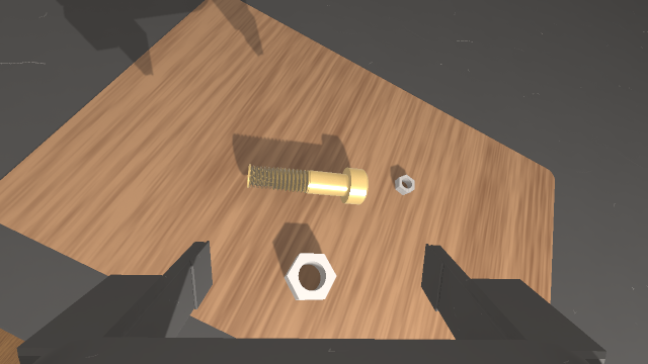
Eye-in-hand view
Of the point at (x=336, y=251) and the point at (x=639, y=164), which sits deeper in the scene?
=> point at (x=639, y=164)
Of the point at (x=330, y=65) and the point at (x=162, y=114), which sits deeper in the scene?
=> point at (x=330, y=65)
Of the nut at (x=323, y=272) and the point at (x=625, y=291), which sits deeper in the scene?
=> point at (x=625, y=291)
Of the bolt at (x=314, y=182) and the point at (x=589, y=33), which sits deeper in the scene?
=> point at (x=589, y=33)
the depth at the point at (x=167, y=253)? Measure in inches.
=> 8.2
